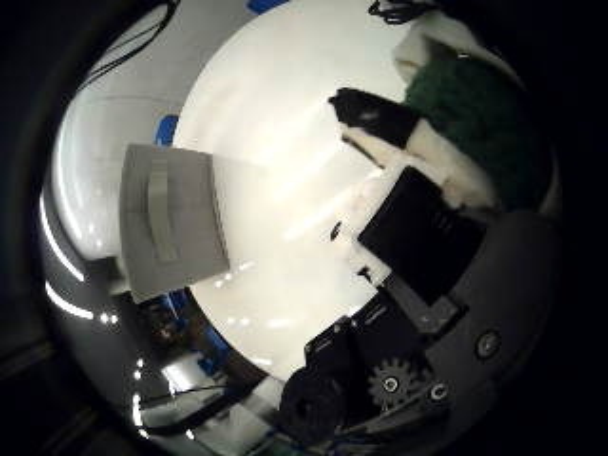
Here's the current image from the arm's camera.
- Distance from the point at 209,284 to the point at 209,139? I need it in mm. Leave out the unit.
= 326
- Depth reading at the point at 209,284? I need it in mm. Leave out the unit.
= 294
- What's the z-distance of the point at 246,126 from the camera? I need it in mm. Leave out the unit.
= 170
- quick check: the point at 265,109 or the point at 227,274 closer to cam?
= point at 265,109
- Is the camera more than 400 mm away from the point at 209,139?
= No
